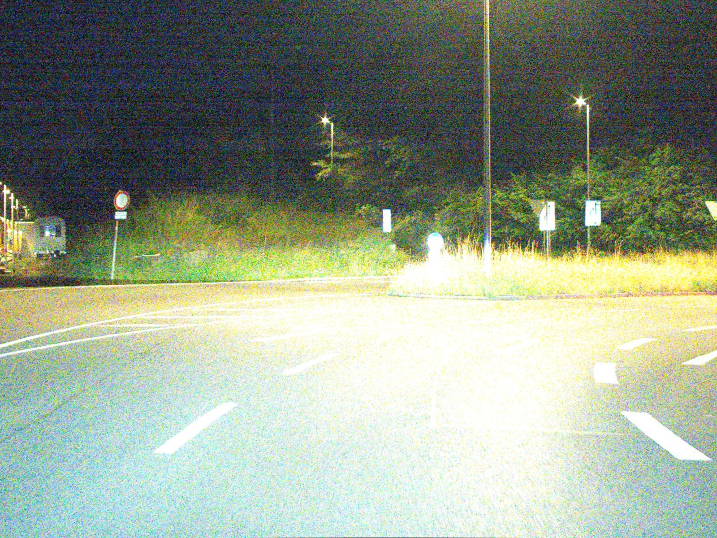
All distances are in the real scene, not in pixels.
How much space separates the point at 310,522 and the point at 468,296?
29.1 m

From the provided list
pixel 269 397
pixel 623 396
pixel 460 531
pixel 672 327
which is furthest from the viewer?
pixel 672 327

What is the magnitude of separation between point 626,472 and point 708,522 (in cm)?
178

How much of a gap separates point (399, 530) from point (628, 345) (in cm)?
1614

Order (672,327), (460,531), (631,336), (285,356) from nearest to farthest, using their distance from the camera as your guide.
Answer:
(460,531), (285,356), (631,336), (672,327)

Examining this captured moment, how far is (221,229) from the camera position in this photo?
1935 inches

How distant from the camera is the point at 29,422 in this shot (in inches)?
472

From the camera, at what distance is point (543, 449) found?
37.0 feet

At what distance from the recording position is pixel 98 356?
17931 mm

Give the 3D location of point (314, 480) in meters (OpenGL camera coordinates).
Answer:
(-0.27, -1.32, -9.66)

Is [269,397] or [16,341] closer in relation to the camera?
[269,397]

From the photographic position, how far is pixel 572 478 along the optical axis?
9.92 metres

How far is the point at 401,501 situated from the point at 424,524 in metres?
0.55

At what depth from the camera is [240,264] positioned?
48278mm

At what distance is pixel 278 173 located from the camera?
68.9 m

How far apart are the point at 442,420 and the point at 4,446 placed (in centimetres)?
381

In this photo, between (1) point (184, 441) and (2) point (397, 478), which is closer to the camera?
(2) point (397, 478)

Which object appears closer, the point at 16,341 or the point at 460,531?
the point at 460,531

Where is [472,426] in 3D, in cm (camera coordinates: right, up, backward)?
(93, -128, -1260)

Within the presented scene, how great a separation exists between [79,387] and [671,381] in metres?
6.85

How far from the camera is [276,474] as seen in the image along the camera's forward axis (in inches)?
385

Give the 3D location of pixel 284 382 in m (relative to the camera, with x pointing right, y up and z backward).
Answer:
(-0.77, -1.16, -15.85)

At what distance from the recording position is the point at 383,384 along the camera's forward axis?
15.7m
